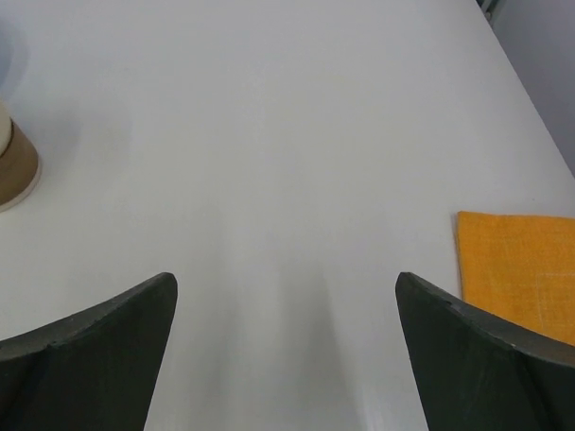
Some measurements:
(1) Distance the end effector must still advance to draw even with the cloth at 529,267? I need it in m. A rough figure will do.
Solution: 0.06 m along the approach axis.
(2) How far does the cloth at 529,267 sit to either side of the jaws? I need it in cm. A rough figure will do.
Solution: For the cloth at 529,267: 16 cm right.
